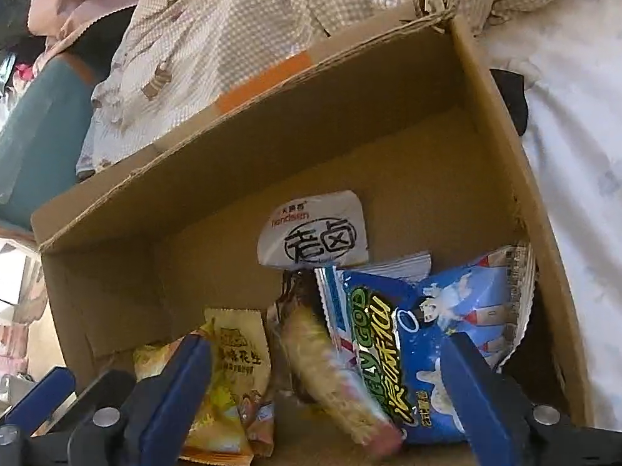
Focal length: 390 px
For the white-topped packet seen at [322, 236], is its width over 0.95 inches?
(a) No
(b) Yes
b

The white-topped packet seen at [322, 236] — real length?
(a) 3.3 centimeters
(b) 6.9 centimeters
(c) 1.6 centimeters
b

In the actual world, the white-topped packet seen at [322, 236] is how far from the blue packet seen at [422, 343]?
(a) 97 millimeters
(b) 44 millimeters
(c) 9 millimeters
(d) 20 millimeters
a

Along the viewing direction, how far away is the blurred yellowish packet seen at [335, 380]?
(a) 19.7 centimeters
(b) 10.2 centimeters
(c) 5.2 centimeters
a

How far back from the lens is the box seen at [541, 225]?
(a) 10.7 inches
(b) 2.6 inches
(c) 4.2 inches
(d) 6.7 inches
c

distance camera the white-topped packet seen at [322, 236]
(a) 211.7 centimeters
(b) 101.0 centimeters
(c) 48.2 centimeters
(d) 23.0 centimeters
d

